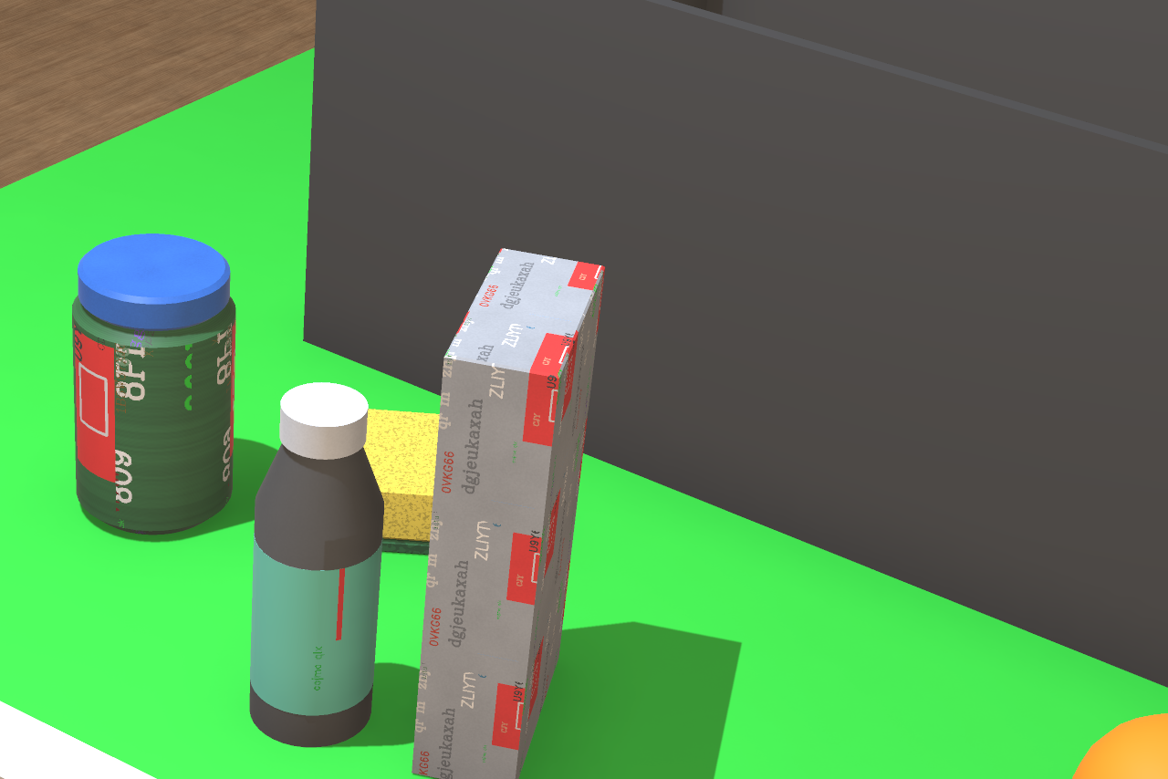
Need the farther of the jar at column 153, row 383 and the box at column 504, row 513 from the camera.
the jar
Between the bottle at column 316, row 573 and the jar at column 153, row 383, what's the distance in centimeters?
around 14.4 cm
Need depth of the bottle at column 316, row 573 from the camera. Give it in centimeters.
around 72.5 cm
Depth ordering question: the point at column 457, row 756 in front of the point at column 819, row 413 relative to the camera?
yes
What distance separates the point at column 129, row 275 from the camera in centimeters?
around 82.6 cm
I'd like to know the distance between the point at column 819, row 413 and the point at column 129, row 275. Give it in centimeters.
around 29.2 cm
